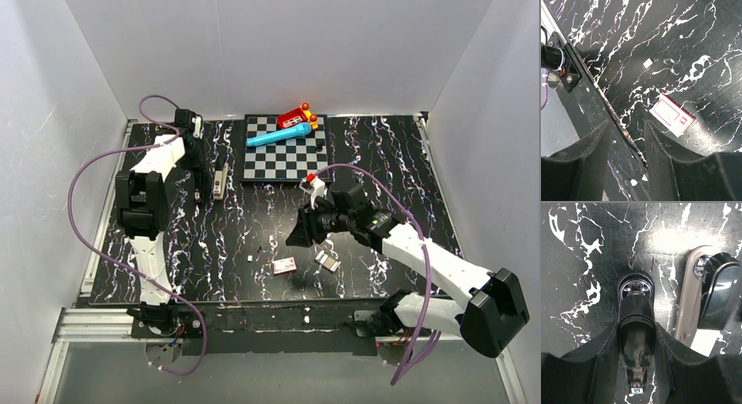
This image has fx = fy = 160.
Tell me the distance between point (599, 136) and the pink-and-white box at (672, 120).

7.5 inches

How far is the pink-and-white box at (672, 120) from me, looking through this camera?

10.8 inches

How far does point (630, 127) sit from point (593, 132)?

8.9 inches

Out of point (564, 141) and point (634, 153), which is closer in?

point (634, 153)

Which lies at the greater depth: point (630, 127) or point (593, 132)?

point (630, 127)

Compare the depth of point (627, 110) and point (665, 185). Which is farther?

point (627, 110)

